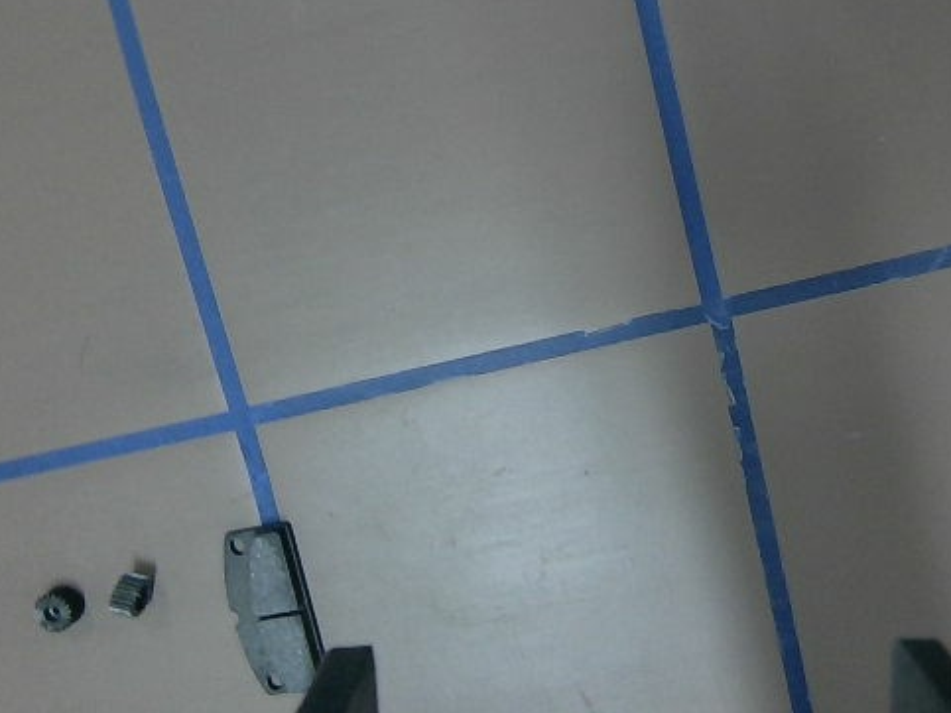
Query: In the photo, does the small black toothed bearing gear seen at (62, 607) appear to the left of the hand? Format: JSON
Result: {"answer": true}
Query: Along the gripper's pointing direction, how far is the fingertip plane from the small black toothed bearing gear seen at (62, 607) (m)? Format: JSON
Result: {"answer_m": 0.294}
